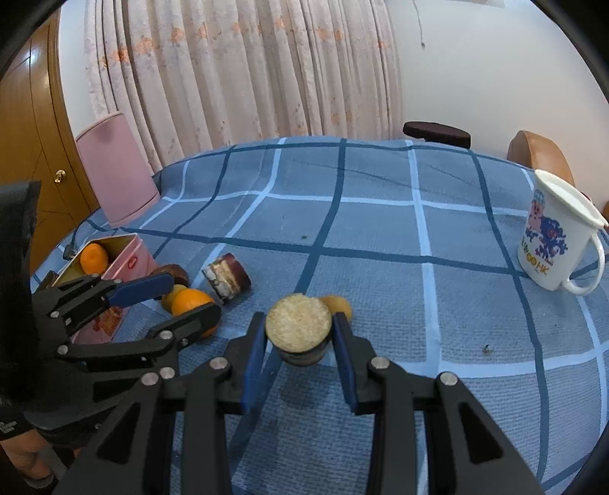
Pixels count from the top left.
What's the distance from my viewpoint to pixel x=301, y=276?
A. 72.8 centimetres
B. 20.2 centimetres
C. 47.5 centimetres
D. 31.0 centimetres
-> B. 20.2 centimetres
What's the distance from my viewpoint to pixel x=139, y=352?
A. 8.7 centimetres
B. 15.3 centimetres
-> A. 8.7 centimetres
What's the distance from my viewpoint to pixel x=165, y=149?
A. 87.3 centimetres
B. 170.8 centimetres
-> A. 87.3 centimetres
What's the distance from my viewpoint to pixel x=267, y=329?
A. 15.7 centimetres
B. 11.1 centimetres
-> B. 11.1 centimetres
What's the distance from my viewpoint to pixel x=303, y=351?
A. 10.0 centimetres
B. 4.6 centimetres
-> A. 10.0 centimetres
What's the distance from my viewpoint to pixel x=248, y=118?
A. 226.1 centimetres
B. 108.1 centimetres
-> B. 108.1 centimetres
